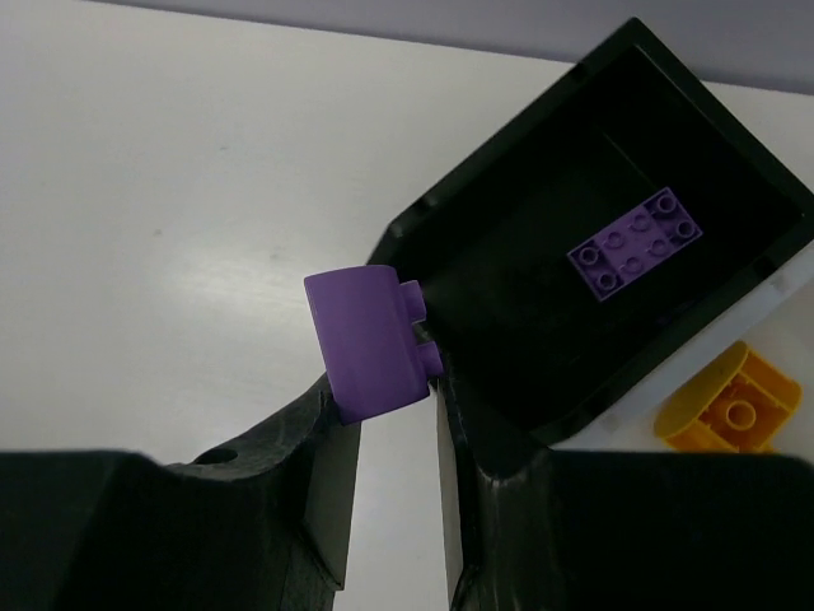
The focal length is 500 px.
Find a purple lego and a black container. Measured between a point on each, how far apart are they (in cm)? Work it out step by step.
Purple lego: at (642, 238), depth ≈ 26.3 cm
Black container: at (628, 126), depth ≈ 26.4 cm
Difference across the image ≈ 6.0 cm
Depth difference = 26.4 − 26.3 = 0.1 cm
Distance = √(difference across the image² + depth difference²) = √(6.0² + 0.1²) = 6.0 cm
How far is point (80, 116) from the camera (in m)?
0.331
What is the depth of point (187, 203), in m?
0.318
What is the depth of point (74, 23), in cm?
33.7
